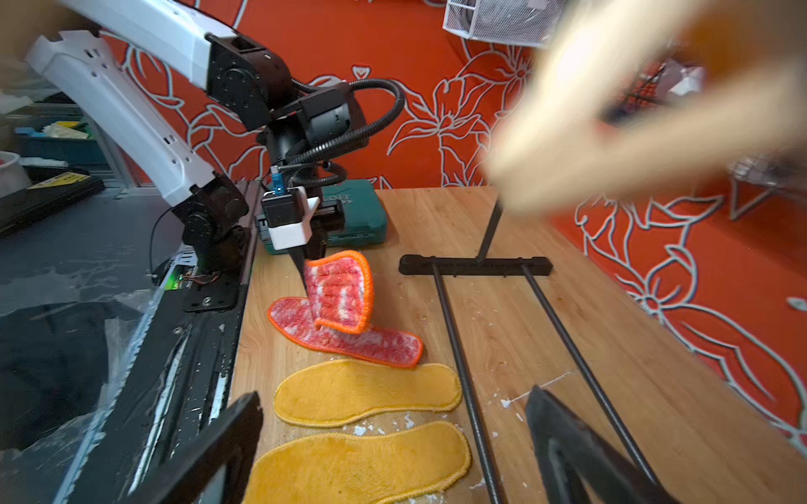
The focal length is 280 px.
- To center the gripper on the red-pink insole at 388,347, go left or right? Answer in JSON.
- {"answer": "left"}
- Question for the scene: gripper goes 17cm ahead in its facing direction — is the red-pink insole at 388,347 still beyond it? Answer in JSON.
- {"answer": true}
